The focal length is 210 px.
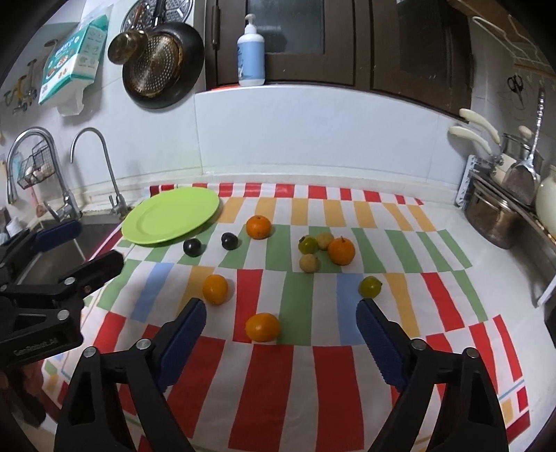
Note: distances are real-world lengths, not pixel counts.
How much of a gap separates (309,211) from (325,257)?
137mm

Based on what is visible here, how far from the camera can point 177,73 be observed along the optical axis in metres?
0.305

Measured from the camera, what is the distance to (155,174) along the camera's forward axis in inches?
19.40

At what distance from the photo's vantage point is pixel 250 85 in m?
0.376

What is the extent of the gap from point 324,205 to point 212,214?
228 mm

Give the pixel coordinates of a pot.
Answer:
[493, 218]

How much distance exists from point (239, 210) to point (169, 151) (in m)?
0.260

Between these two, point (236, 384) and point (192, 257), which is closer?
point (236, 384)

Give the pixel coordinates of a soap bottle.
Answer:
(250, 52)

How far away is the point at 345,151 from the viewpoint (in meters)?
0.452

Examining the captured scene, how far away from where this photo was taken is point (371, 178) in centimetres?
47.4

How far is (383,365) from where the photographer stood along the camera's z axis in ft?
0.233

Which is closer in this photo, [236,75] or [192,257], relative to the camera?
[192,257]

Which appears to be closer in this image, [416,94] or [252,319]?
[252,319]

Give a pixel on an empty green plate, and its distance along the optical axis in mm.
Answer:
(170,214), 413 mm

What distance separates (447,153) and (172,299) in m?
0.688

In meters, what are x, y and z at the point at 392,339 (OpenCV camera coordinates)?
(0.045, 0.040, 0.071)

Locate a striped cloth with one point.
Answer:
(312, 364)

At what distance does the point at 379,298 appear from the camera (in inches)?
9.91

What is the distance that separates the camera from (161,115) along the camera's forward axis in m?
0.397

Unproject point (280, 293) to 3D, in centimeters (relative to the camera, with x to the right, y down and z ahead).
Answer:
(-0.1, 6.7, 26.4)
